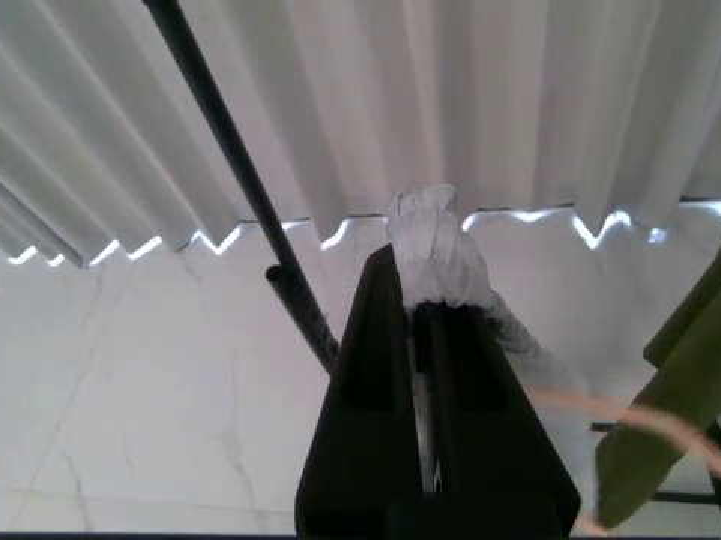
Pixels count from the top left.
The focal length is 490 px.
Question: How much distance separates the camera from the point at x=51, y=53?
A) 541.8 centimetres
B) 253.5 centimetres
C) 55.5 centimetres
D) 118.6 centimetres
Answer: D) 118.6 centimetres

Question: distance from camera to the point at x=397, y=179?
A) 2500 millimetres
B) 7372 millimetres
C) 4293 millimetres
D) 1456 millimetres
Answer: D) 1456 millimetres

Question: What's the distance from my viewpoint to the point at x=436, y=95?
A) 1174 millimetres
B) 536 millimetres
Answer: A) 1174 millimetres

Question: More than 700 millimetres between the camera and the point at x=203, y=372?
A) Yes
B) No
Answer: A) Yes

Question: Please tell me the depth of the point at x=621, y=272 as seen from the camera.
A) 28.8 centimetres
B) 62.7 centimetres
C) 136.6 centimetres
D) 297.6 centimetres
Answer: C) 136.6 centimetres

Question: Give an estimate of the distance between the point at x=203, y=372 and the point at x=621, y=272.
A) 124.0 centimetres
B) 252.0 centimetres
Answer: A) 124.0 centimetres

